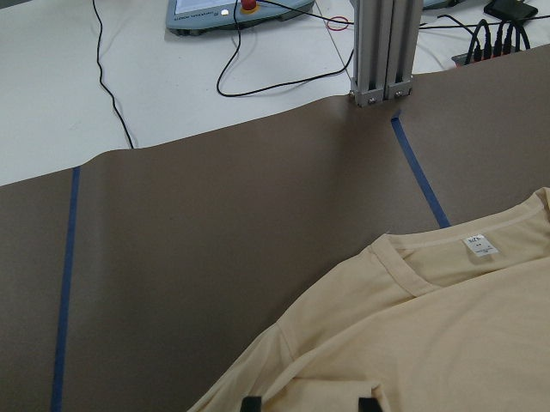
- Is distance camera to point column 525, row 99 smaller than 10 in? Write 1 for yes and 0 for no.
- 0
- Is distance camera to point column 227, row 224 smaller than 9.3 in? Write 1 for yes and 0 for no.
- 0
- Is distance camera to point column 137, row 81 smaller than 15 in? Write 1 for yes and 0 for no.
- 0
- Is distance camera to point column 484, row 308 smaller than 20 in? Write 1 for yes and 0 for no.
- 1
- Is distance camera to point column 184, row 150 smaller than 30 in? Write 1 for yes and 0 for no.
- 1
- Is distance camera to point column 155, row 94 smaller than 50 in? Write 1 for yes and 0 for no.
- 1
